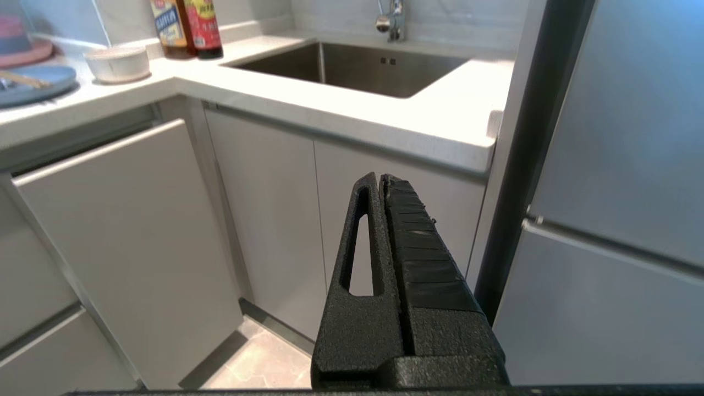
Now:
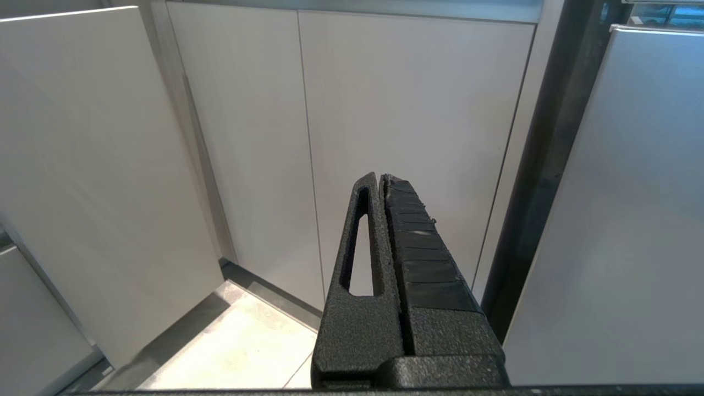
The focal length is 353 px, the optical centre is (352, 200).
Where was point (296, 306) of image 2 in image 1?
[305, 341]
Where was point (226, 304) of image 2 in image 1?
[245, 339]
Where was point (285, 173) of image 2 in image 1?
[299, 243]
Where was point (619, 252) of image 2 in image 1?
[539, 346]
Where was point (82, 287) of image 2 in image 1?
[135, 338]
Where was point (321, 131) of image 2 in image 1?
[329, 219]
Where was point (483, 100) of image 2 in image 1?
[451, 219]
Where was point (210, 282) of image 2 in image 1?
[232, 323]
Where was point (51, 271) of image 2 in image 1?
[115, 329]
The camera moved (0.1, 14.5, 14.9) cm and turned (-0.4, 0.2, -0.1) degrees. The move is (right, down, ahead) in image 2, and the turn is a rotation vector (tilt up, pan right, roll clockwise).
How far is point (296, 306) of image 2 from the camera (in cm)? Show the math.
Same point in image 1: (305, 341)
Lens distortion: small
Without the rotation = (305, 341) rotated by (0.4, -0.2, 0.1) degrees = (304, 338)
Parallax in y = 338 - 306 = 32 px
Pixels from centre = 338 - 200 = 138 px
Depth = (focal length × move down - pixels from centre × move ahead) / parallax = (353 × 14.5 - 138 × 14.9) / 32 = (5118.5 - 2056.2) / 32 = 3062.3 / 32 = 95.7 cm
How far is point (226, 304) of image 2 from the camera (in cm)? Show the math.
Same point in image 1: (245, 339)
Lens distortion: small
Without the rotation = (245, 339) rotated by (0.4, -0.2, 0.1) degrees = (244, 336)
Parallax in y = 336 - 304 = 32 px
Pixels from centre = 336 - 200 = 136 px
Depth = (focal length × move down - pixels from centre × move ahead) / parallax = (353 × 14.5 - 136 × 14.9) / 32 = (5118.5 - 2026.4) / 32 = 3092.1 / 32 = 96.6 cm
